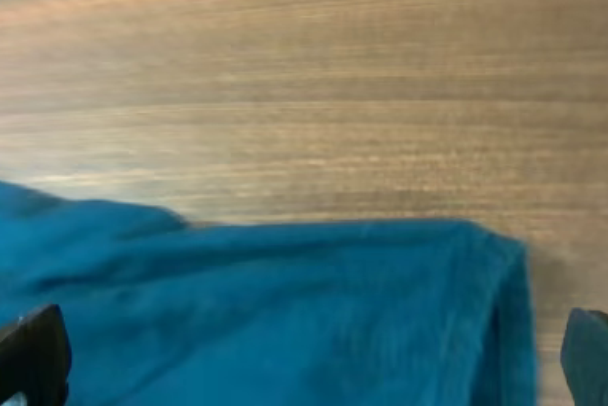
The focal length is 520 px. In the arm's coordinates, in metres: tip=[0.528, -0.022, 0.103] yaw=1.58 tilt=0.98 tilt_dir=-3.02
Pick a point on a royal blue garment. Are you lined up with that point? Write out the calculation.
Royal blue garment: at (341, 327)
Where the gripper would land if lowered vertically: (376, 389)
Error right in the image ≈ -0.012 m
Error up in the image ≈ 0.021 m
Image right, in the arm's axes = (cos(yaw), sin(yaw)) = (cos(1.58), sin(1.58)) = (-0.009, 1.000)
Image up, in the arm's axes = (-sin(yaw), cos(yaw)) = (-1.000, -0.009)
Move = error right * image right + error up * image up = -0.012 * (-0.009, 1.000) + 0.021 * (-1.000, -0.009) = (-0.021, -0.012) m
New position = tip + move = (0.528, -0.022) + (-0.021, -0.012) = (0.507, -0.034) m
Length of the move = sqrt((-0.021)^2 + (-0.012)^2) = 0.024 m
Lined up (within 0.02 m)? 0.024 >= 0.02, so no
